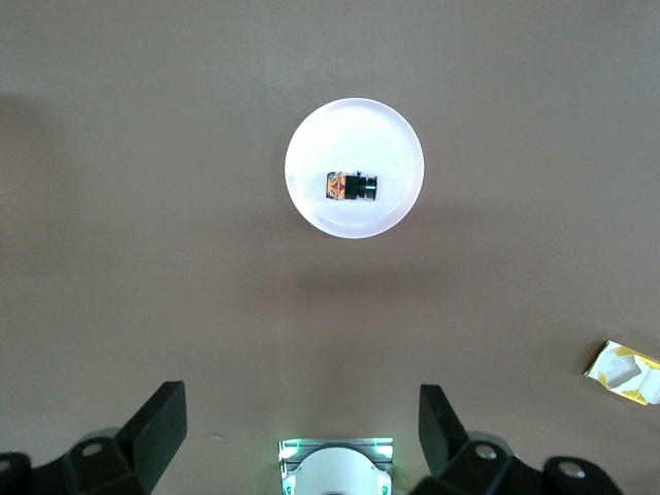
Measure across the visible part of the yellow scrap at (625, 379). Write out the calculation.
Actual size ≈ 7.4 cm
Opposite edges: (618, 395), (638, 351)
Size in the image = √((638 − 618)² + (395 − 351)²) = 48 px
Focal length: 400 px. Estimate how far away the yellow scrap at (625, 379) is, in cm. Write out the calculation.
Depth = focal length × actual size ÷ size in the image = 400 × 7.4 ÷ 48 = 61.7 cm
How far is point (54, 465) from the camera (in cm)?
10.4
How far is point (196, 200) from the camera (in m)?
0.564
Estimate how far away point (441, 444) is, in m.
0.118
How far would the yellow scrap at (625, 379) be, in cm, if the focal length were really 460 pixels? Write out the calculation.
Depth = focal length × actual size ÷ size in the image = 460 × 7.4 ÷ 48 = 70.9 cm
